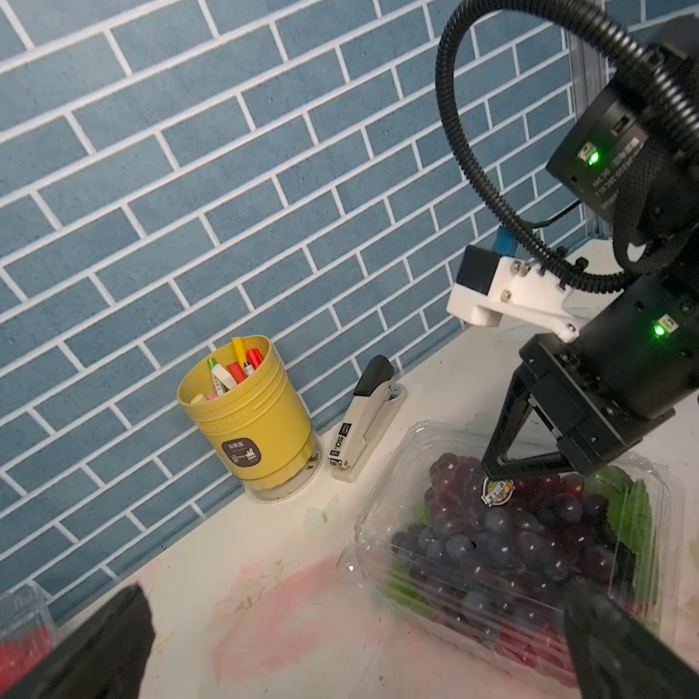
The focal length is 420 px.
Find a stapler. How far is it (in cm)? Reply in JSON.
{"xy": [367, 418], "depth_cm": 50.4}
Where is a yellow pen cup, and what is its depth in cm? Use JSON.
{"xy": [245, 415], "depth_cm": 43.4}
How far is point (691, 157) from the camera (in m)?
0.146
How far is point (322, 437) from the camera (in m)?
0.557
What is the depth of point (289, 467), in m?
0.480
